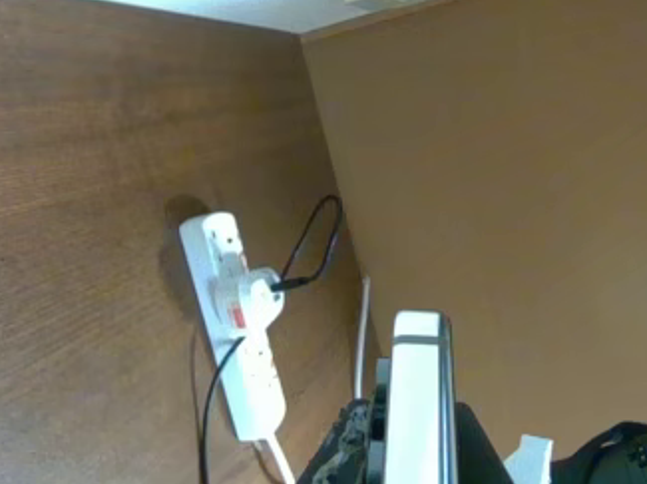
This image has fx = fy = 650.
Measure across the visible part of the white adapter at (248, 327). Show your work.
Real span: about 25.4 cm
Edge pixels: (219, 213), (285, 472)
Span in pixels = sqrt((285 - 219)^2 + (472 - 213)^2) = 267 px
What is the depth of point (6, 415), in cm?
36.5
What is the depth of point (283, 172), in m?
0.788
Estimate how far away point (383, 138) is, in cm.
93.2
